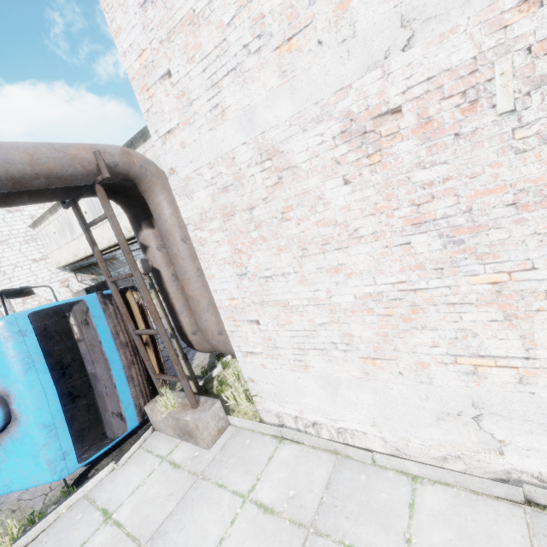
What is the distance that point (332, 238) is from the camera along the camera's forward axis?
3.06 meters

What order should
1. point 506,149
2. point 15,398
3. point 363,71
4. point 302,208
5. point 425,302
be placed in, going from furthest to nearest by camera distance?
point 15,398, point 302,208, point 425,302, point 363,71, point 506,149

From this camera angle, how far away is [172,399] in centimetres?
516

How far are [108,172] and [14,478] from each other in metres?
5.07

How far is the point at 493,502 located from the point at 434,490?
54 cm

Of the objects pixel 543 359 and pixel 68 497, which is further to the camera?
pixel 68 497

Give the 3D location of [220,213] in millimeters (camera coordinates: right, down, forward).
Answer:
(-729, -835, 3791)

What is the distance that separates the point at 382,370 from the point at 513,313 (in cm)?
146

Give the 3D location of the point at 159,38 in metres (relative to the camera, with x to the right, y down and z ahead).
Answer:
(-1.39, -2.87, 3.33)

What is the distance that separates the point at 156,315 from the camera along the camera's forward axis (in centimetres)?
466

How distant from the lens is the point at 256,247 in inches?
144

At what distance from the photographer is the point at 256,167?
3.25 m

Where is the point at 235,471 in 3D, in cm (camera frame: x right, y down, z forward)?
(-59, 305, 422)

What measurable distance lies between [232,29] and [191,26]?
1.94 feet

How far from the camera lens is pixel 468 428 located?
3.00 m

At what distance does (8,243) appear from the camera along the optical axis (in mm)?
16844

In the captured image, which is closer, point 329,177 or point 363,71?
point 363,71

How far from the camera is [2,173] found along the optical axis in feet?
10.6

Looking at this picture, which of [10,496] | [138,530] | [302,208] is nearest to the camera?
[302,208]

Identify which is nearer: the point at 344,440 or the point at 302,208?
the point at 302,208

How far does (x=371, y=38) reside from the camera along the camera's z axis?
227 cm

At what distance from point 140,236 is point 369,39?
16.2ft

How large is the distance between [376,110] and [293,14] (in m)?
1.18
